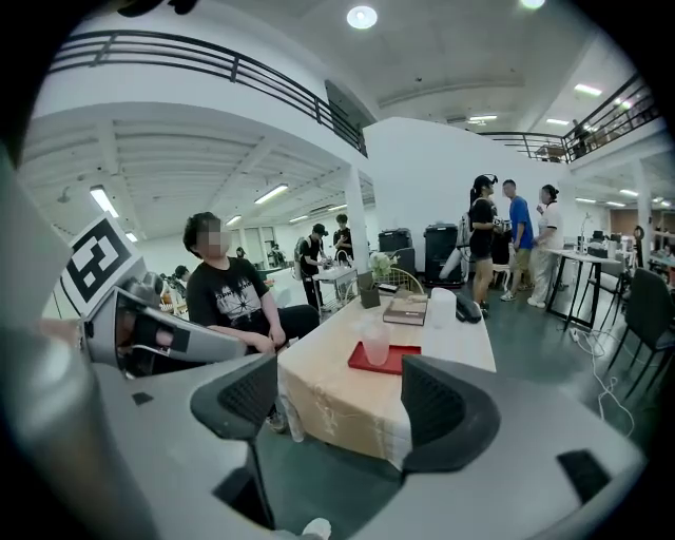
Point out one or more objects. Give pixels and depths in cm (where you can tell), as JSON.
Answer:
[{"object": "cup", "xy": [377, 343], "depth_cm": 38.5}, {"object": "tray", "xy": [399, 361]}]

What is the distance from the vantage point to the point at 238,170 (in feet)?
6.77

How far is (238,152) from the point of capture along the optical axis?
173.4cm

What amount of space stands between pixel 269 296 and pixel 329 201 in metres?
4.45

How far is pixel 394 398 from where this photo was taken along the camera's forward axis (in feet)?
0.94

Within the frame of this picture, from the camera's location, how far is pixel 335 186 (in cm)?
376.4

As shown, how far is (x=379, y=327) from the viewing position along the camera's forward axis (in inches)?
16.76

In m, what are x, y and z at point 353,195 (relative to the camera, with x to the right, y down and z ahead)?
(0.292, -1.437, 2.681)

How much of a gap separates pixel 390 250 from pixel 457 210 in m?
1.51

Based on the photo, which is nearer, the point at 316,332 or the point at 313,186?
the point at 316,332

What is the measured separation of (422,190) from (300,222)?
3961 millimetres

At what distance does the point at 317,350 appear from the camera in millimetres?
503

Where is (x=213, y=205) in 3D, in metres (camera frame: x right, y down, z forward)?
(-2.779, -1.578, 2.869)

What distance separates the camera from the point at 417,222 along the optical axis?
2837 millimetres

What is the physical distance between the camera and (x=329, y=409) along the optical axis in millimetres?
343

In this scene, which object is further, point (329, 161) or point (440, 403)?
point (329, 161)

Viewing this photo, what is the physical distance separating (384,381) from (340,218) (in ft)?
9.43

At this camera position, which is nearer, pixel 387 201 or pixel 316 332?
pixel 316 332
